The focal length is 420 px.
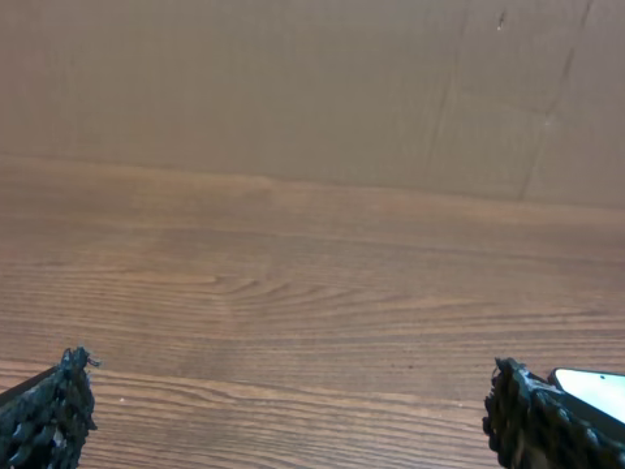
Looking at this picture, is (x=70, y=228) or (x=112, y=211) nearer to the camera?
(x=70, y=228)

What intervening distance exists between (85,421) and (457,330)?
333 mm

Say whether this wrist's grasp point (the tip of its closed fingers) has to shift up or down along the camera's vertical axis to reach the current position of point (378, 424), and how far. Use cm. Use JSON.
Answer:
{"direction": "down", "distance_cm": 9.2}

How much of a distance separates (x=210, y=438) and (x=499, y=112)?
1.747 ft

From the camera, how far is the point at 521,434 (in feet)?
0.285

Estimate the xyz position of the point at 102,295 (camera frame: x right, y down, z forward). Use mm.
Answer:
(-186, 54, 367)

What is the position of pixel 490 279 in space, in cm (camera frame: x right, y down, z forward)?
(18.3, 4.6, 44.2)

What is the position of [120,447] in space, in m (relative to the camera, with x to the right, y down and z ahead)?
(-0.116, 0.129, 0.250)

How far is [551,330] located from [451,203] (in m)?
0.249

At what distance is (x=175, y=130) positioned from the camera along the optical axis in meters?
0.594

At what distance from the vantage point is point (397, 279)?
0.427 meters

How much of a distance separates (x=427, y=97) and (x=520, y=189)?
19.9cm

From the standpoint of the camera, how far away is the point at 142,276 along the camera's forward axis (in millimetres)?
394

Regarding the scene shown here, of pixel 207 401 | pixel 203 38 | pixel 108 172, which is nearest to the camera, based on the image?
pixel 207 401

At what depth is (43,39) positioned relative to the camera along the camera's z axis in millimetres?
540

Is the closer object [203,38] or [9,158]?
[203,38]

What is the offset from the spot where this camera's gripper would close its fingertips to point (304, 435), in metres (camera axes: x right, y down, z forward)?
(-0.001, 0.094, 0.174)

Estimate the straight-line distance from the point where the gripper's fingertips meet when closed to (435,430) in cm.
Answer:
22.8

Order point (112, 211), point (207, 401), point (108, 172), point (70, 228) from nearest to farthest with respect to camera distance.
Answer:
point (207, 401), point (70, 228), point (112, 211), point (108, 172)

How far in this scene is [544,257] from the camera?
0.492 meters

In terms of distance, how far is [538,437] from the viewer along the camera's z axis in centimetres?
8.2

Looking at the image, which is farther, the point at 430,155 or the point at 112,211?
the point at 430,155

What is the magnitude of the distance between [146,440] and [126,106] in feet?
1.548

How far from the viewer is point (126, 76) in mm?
560

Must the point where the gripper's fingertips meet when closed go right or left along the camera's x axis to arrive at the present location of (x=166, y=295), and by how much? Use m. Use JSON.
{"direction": "left", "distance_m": 0.127}

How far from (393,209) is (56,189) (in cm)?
44.1

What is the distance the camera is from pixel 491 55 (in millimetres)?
543
